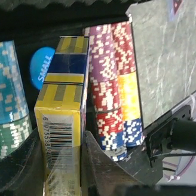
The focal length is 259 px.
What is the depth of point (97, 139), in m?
0.344
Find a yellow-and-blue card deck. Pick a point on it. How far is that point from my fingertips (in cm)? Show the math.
Where the fingertips would meet: at (65, 134), depth ≈ 14.9 cm
Yellow-and-blue card deck: at (65, 132), depth ≈ 11.6 cm
Forward = object depth - fingertip depth = 11.6 - 14.9 = -3.3 cm
Right of the fingertips ≈ 0.1 cm
Down from the fingertips ≈ -0.5 cm
Total distance = sqrt(forward^2 + right^2 + down^2) = sqrt((-3.3)^2 + 0.1^2 + (-0.5)^2) = 3.3 cm
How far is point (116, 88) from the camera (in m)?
0.329
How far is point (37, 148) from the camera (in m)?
0.111
